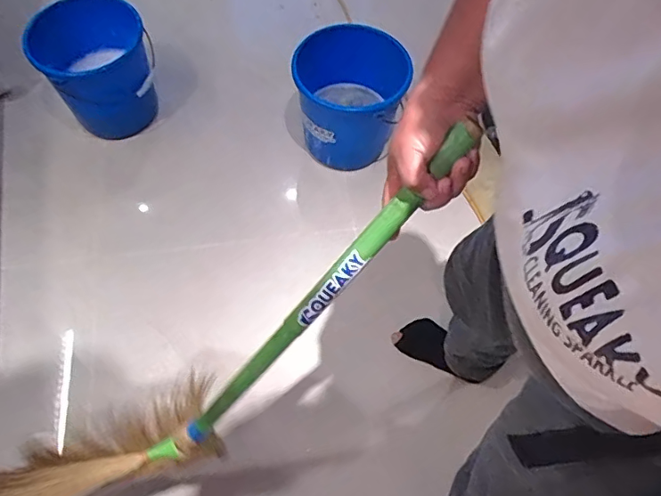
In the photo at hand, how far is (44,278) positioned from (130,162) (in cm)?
43.0

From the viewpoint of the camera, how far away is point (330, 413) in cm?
104.0

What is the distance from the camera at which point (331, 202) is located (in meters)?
1.31

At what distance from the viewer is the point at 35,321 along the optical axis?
3.639 feet

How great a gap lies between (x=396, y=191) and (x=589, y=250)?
0.927 ft

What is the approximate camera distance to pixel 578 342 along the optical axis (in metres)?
0.20

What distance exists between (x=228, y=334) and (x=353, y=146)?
0.55 metres

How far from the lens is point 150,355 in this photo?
1.07 m

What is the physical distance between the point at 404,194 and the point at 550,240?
0.770 feet

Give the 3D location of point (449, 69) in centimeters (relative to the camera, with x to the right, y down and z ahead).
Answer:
(9.6, -14.5, 42.5)

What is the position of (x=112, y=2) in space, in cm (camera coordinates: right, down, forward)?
(-51.2, -57.7, 119.9)

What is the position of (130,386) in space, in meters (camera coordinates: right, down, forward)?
(-0.400, 0.277, 1.013)

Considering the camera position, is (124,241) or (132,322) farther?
(124,241)

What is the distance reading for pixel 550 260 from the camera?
0.22 m

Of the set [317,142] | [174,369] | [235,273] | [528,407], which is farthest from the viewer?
[317,142]

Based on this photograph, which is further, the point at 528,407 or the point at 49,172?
the point at 49,172

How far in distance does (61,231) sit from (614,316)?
1296 mm

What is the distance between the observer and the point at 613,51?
0.21 meters

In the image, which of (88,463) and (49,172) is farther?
(49,172)

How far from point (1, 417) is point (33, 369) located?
0.10 m

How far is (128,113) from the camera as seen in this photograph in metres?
1.30

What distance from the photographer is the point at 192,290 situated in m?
1.18

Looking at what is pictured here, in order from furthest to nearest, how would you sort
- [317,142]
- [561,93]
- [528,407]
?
1. [317,142]
2. [528,407]
3. [561,93]
